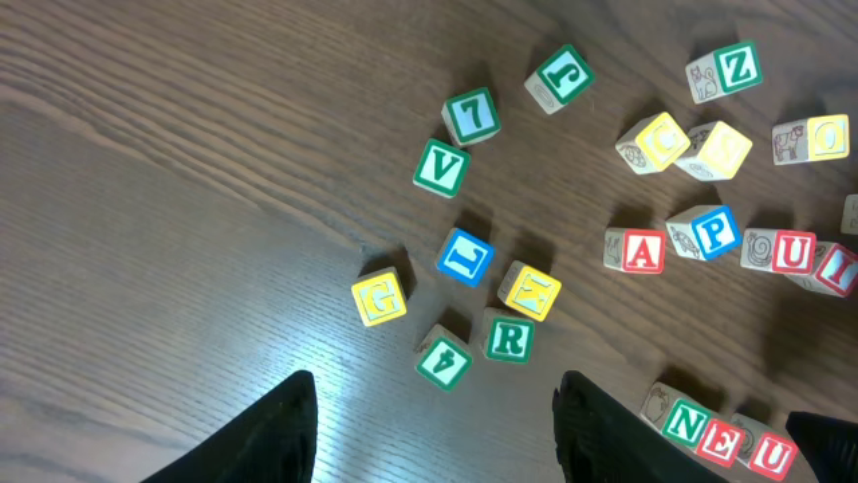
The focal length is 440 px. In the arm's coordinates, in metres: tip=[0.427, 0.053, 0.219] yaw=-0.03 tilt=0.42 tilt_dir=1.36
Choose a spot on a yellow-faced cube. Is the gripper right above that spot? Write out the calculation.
Yellow-faced cube: pixel (377, 289)
Spot straight below the gripper: (406, 273)
Error right in the picture ~ -0.019 m
Error up in the picture ~ -0.007 m
Picture right, in the arm's axes = (cos(yaw), sin(yaw)) = (cos(-0.03), sin(-0.03)) = (1.000, -0.030)
Picture up, in the arm's axes = (-sin(yaw), cos(yaw)) = (0.030, 1.000)
Move = error right * picture right + error up * picture up = -0.019 * (1.000, -0.030) + (-0.007) * (0.030, 1.000) = (-0.019, -0.006) m
New position = tip + move = (0.427, 0.053) + (-0.019, -0.006) = (0.408, 0.047) m
Distance to move = sqrt((-0.019)**2 + (-0.006)**2) = 0.01992 m
Lined up (within 0.02 m)? 0.01992 < 0.02, so yes
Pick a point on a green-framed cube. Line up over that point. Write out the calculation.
Green-framed cube: pixel (469, 113)
Spot straight below the gripper: (406, 273)
Error right in the picture ~ 0.041 m
Error up in the picture ~ 0.109 m
Picture right, in the arm's axes = (cos(yaw), sin(yaw)) = (cos(-0.03), sin(-0.03)) = (1.000, -0.030)
Picture up, in the arm's axes = (-sin(yaw), cos(yaw)) = (0.030, 1.000)
Move = error right * picture right + error up * picture up = 0.041 * (1.000, -0.030) + 0.109 * (0.030, 1.000) = (0.044, 0.108) m
New position = tip + move = (0.427, 0.053) + (0.044, 0.108) = (0.471, 0.161) m
Distance to move = sqrt(0.044**2 + 0.108**2) = 0.117 m
Lined up before moving (within 0.02 m)? 0.117 >= 0.02, so no
